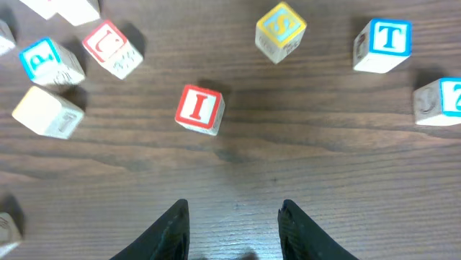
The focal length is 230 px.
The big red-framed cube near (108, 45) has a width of 0.030 meters.
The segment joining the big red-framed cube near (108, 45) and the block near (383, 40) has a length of 0.220 meters.
